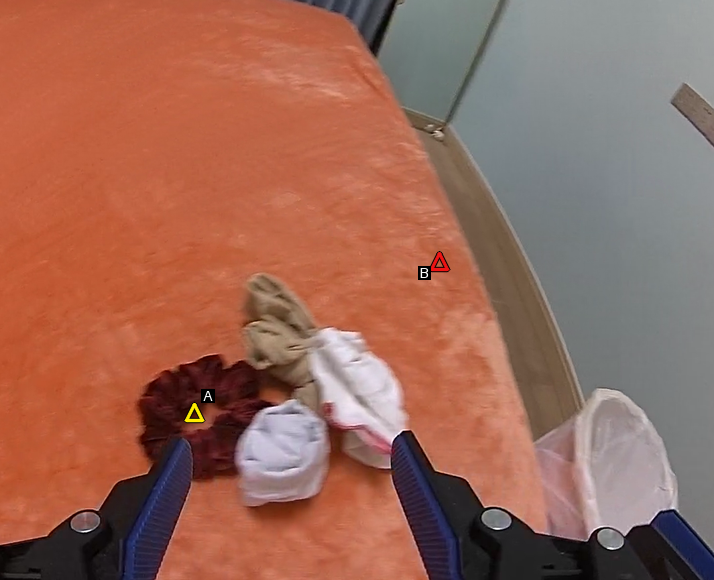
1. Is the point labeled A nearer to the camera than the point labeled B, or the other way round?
point labeled A
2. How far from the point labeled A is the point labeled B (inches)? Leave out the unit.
12.0
